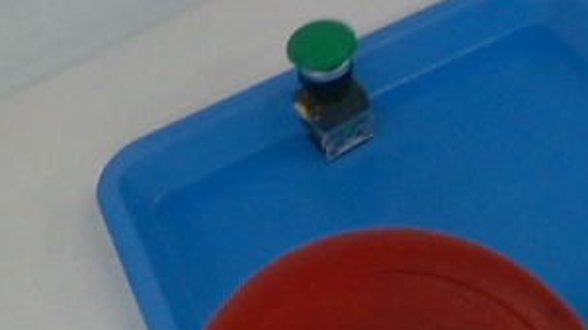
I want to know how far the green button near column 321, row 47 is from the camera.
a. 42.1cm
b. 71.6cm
a. 42.1cm
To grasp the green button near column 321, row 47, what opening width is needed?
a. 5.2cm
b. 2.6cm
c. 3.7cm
c. 3.7cm
